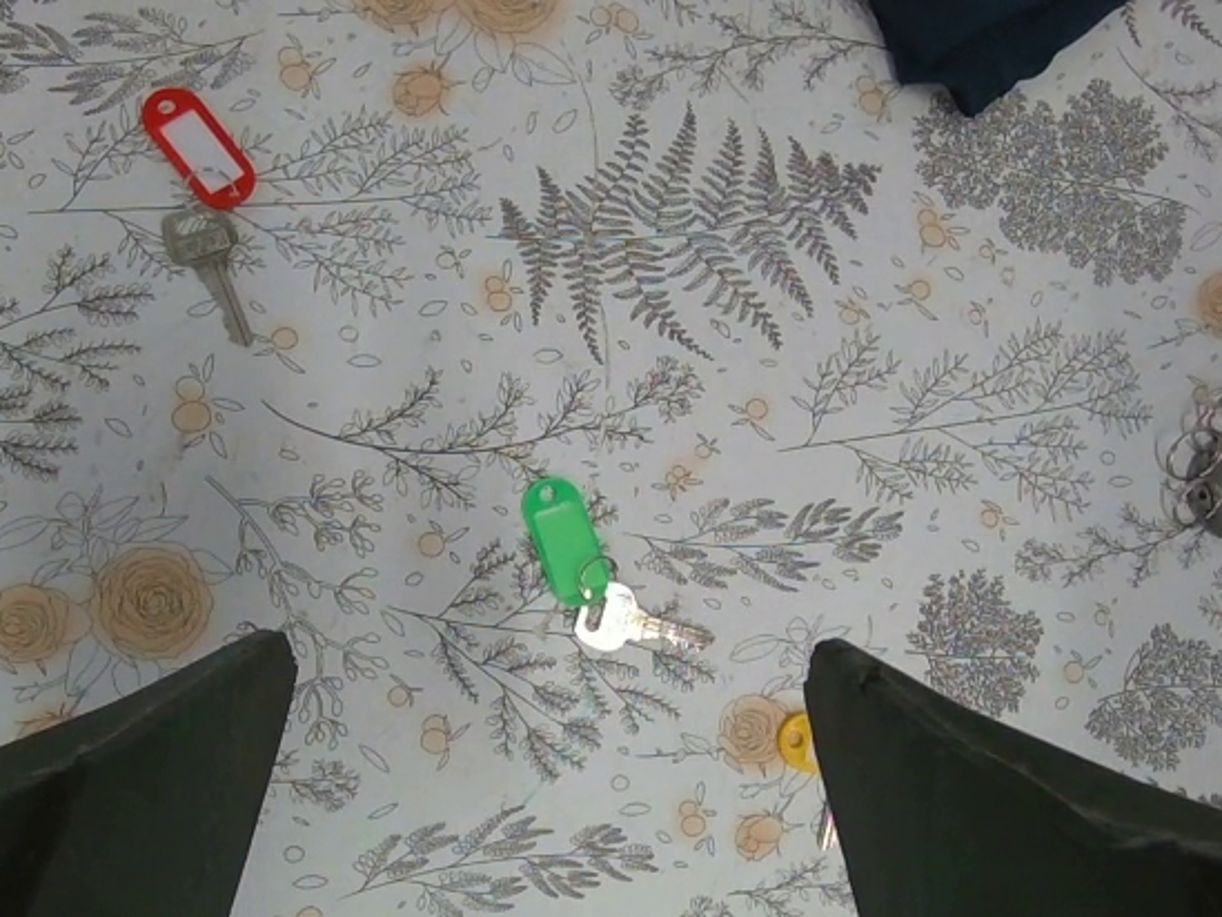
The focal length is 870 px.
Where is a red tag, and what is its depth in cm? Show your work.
Position in the image: (210, 161)
Edges: (156, 91), (239, 201)
Size in the image = √((239 − 156)² + (201 − 91)²) = 138 px
True size ≈ 4.8 cm
Depth = focal length × true size ÷ size in the image = 870 × 4.8 ÷ 138 = 30.3 cm
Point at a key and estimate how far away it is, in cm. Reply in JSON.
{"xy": [201, 234], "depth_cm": 30.3}
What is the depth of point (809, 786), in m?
0.328
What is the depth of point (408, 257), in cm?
31.5
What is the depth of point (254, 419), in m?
0.302
